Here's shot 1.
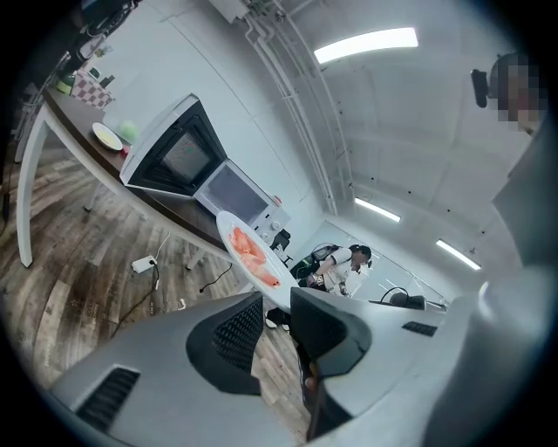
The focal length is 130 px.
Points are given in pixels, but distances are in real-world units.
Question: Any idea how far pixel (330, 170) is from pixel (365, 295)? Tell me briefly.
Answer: Around 3.36 metres, point to point.

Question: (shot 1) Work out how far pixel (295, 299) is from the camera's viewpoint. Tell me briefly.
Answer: It's about 0.10 metres away.

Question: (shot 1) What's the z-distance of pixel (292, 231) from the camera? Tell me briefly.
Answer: Close to 4.06 metres.

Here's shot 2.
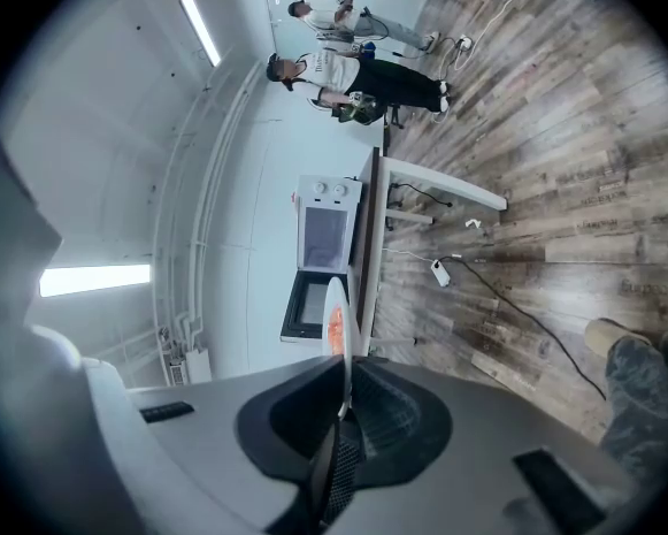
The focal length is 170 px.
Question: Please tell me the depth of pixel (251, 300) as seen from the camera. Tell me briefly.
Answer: That's 2.57 metres.

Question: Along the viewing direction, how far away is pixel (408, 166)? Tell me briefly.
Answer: Close to 0.55 metres.

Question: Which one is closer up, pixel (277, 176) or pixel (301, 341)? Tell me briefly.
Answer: pixel (301, 341)

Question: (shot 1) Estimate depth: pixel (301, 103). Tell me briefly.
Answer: About 1.75 metres.

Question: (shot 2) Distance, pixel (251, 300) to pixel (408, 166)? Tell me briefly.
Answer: The distance is about 2.71 metres.

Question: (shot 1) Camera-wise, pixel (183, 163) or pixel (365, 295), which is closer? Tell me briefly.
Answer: Pixel (183, 163) is in front.

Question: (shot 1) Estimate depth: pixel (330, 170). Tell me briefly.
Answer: Roughly 3.15 metres.

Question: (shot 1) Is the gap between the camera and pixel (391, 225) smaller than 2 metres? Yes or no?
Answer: no

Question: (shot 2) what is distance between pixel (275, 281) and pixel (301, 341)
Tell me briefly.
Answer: The distance is about 2.22 metres.

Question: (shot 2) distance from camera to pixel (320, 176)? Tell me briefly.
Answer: Its depth is about 0.58 metres.

